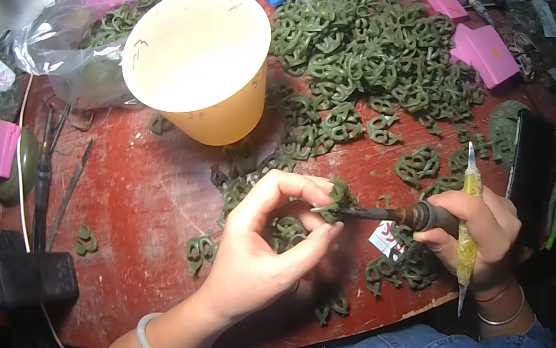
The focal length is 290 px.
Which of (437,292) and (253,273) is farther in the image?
(437,292)

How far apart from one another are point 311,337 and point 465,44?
39.7cm

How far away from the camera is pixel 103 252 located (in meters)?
0.277

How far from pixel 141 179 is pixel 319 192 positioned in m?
0.198

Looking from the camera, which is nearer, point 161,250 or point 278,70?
point 161,250

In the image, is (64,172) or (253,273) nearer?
(253,273)

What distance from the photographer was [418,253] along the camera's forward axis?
0.262 meters

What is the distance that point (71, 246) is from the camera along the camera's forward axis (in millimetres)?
277

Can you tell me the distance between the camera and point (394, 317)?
0.265 m

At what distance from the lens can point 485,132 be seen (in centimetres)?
29.8

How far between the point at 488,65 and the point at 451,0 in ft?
0.435

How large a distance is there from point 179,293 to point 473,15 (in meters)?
0.563

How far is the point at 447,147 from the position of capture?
0.984 feet

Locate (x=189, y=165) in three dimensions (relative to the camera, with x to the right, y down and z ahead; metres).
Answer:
(-0.094, -0.008, 0.298)

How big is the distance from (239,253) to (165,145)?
0.544 feet

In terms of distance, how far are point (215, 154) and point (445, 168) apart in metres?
0.258

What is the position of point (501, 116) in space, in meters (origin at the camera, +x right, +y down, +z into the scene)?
(0.286, -0.067, 0.285)

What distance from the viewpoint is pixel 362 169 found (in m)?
0.296

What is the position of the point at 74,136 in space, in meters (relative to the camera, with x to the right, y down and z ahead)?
(-0.261, -0.042, 0.303)

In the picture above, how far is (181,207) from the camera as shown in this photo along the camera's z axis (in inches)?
11.39

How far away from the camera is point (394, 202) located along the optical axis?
0.952 ft
